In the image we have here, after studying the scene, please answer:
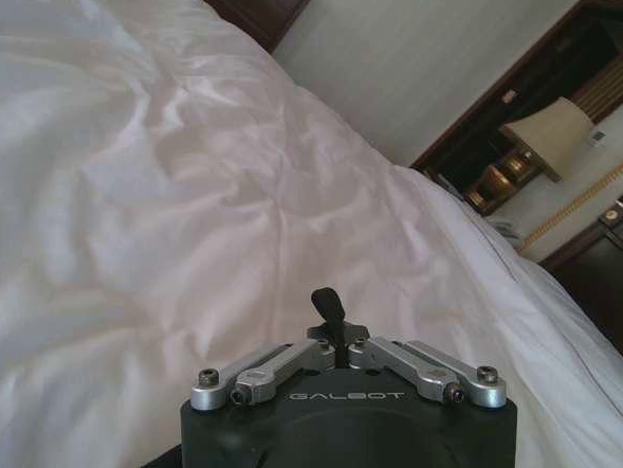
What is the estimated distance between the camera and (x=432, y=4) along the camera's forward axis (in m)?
2.986

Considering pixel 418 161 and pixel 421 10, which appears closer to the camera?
pixel 421 10

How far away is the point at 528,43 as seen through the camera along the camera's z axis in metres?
3.174

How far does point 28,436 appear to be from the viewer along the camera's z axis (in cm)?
19.5

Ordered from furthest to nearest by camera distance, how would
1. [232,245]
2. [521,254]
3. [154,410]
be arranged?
[521,254] → [232,245] → [154,410]

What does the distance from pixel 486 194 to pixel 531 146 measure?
36.7 centimetres

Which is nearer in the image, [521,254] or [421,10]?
[521,254]

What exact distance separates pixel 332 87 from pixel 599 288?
2.279 metres

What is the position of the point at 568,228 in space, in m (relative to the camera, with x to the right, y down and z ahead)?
(1.321, -0.030, 2.133)

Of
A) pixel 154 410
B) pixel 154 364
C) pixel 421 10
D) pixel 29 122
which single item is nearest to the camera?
pixel 154 410

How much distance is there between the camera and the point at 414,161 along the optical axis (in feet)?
11.968

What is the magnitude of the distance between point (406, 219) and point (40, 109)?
796 mm

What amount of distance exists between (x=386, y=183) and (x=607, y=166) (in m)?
1.637

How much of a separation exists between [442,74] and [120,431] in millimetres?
3513

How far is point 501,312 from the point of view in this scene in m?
0.966

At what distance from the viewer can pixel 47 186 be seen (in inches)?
12.52

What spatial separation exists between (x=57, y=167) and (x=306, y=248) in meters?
0.278

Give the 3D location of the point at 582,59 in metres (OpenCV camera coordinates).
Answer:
(1.962, -1.262, 3.011)

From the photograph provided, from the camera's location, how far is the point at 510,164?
2.344m

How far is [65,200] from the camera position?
32.3cm

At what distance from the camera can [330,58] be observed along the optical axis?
3144mm

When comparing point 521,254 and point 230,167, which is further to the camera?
point 521,254

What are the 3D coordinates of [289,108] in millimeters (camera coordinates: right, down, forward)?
(-51, -285, 951)
